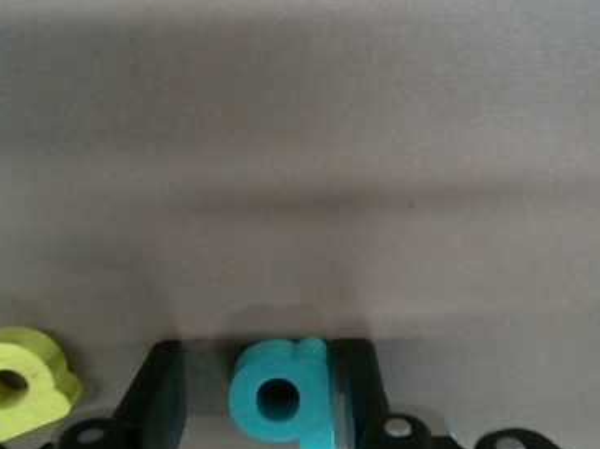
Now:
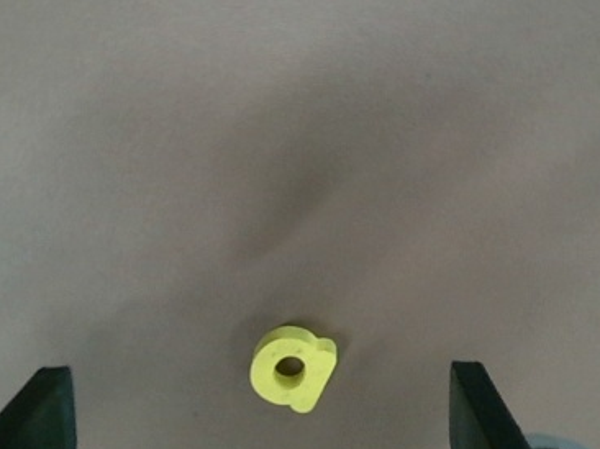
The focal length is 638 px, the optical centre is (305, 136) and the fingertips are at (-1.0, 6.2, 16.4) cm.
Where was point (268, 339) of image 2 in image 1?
[10, 337]
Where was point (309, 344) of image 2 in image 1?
[50, 375]
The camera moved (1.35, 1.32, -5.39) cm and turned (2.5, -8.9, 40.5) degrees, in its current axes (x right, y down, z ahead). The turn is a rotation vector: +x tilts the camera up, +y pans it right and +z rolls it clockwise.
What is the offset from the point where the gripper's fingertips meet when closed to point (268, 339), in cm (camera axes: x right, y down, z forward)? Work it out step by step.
Same point in image 1: (10, 337)
Lens distortion: small
Corrected for the turn = (10, 337) rotated by (-2.5, 8.9, -40.5) degrees = (313, 467)
Disparity in y = 467 - 339 = 128 px
Pixels from centre = 467 - 136 = 331 px
Depth = (focal length * move down - pixels from centre * move ahead) / disparity = (638 * 1.32 - 331 * (-5.39)) / 128 = (842.16 - (-1784.09)) / 128 = 2626.25 / 128 = 20.5 cm
Right of the camera = (x - centre x) * depth / focal length = (268 - 305) * 20.5 / 638 = -1.2 cm
Down from the camera = (y - centre y) * depth / focal length = (339 - 136) * 20.5 / 638 = 6.5 cm
From the fingertips = (right, down, depth) - fingertips = (-1.2, 6.5, 20.5) - (-1.0, 6.2, 16.4) = (-0.2, 0.3, 4.1) cm
Between the fingers? no
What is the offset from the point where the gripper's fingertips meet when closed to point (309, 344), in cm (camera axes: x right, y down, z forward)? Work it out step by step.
Same point in image 1: (50, 375)
Lens distortion: small
Corrected for the turn = (50, 375) rotated by (-2.5, 8.9, -40.5) degrees = (367, 474)
Disparity in y = 474 - 344 = 130 px
Pixels from centre = 474 - 136 = 338 px
Depth = (focal length * move down - pixels from centre * move ahead) / disparity = (638 * 1.32 - 338 * (-5.39)) / 130 = (842.16 - (-1821.82)) / 130 = 2663.98 / 130 = 20.5 cm
Right of the camera = (x - centre x) * depth / focal length = (309 - 305) * 20.5 / 638 = 0.1 cm
Down from the camera = (y - centre y) * depth / focal length = (344 - 136) * 20.5 / 638 = 6.7 cm
From the fingertips = (right, down, depth) - fingertips = (0.1, 6.7, 20.5) - (-1.0, 6.2, 16.4) = (1.1, 0.5, 4.1) cm
Between the fingers? no
